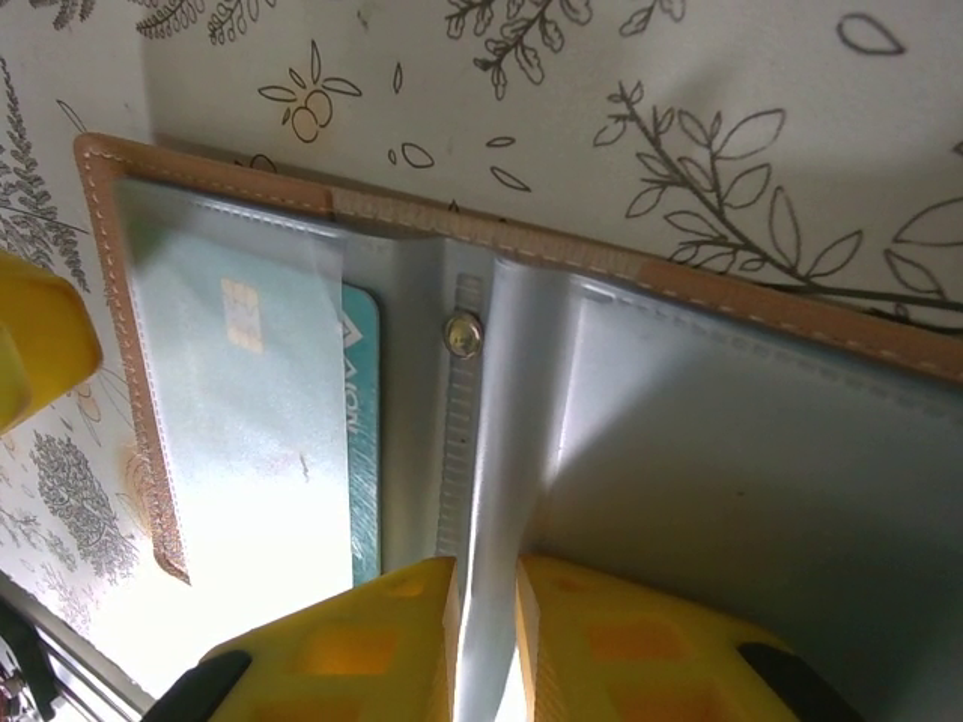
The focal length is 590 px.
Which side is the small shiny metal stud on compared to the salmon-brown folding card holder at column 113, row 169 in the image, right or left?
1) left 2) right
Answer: 2)
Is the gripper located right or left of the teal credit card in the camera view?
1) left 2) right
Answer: 2)
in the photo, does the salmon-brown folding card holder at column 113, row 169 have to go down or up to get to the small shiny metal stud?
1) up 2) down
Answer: 2)
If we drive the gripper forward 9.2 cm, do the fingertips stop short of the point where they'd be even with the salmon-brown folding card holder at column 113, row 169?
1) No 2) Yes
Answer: 1)
